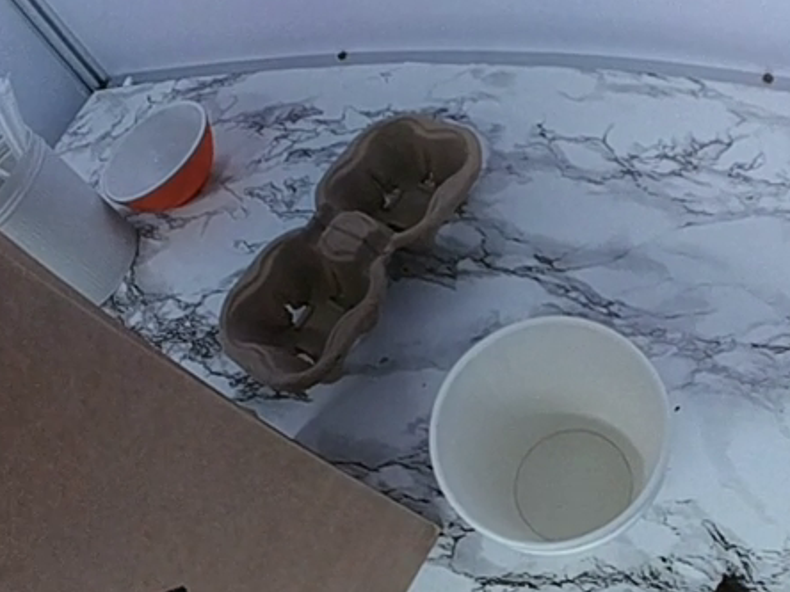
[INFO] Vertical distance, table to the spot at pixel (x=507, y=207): 0.00 meters
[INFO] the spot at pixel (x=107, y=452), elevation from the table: 0.23 meters
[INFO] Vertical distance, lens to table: 0.34 meters
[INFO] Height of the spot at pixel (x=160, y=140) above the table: 0.04 meters
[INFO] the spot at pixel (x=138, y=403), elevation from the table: 0.23 meters
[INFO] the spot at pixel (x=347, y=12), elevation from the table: 0.04 meters
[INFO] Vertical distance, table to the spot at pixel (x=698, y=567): 0.00 meters
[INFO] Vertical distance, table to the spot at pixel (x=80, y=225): 0.07 meters
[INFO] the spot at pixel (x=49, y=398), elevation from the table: 0.25 meters
